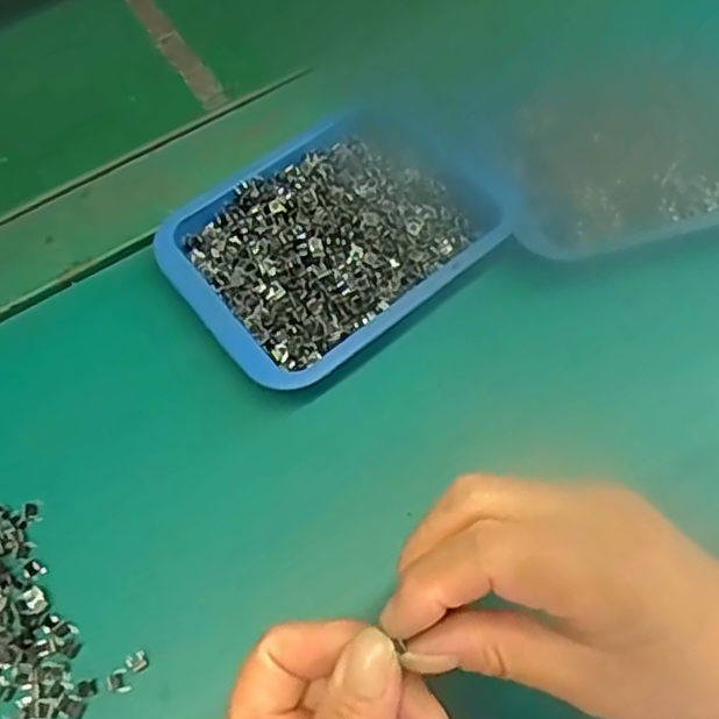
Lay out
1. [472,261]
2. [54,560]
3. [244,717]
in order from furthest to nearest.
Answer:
1. [472,261]
2. [54,560]
3. [244,717]

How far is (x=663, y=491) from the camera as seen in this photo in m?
0.337

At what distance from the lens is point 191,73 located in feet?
1.446

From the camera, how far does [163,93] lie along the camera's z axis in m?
0.438

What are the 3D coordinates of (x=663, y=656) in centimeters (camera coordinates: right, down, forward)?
(8.2, 8.0, 20.0)

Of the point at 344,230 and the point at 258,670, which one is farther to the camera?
the point at 344,230

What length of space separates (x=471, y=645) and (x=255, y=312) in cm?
18.6

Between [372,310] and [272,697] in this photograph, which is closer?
[272,697]

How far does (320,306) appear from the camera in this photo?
13.70 inches

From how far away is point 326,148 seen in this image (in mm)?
393

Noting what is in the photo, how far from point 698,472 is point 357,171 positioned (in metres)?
0.219

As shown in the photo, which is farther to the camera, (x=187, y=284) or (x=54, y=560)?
(x=187, y=284)

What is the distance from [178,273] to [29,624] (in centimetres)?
16.4

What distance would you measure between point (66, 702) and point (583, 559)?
21.3 centimetres

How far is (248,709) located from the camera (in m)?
0.224

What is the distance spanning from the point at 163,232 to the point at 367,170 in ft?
0.352

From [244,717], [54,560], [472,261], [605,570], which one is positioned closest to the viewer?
[605,570]

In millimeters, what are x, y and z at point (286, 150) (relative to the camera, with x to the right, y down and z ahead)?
(-39, -111, 394)

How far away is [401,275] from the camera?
1.174 ft

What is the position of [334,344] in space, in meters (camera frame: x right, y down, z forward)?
(-0.012, -0.007, 0.344)

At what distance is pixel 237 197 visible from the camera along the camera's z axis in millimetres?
375

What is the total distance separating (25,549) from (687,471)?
29.4 centimetres

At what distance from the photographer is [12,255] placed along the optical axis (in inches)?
14.77
